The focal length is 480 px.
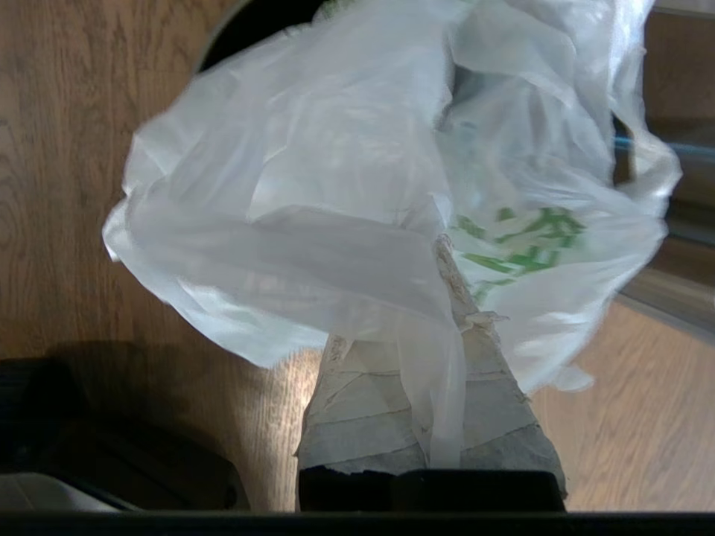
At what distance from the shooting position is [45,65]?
1.758 feet

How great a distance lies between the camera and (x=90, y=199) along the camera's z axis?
570 mm

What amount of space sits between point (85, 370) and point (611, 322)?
749mm

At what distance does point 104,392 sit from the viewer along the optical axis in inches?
25.00

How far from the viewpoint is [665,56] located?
24.93 inches

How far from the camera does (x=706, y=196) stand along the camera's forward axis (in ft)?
1.401

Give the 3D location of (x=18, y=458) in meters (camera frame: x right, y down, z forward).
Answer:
(-0.302, 0.170, 0.424)

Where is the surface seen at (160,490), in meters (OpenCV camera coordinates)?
(-0.211, 0.238, 0.510)

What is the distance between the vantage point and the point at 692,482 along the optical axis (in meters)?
0.854

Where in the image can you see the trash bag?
(329, 193)

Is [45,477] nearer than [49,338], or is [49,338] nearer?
[45,477]

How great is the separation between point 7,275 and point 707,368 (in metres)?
1.039

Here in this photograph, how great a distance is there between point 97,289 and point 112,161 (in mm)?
158

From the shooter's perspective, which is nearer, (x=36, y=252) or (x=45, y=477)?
(x=45, y=477)

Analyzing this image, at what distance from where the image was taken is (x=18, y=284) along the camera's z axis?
0.579 meters

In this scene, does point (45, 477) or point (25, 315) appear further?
point (25, 315)

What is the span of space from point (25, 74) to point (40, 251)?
20.1 centimetres

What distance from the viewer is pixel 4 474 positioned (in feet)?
1.346
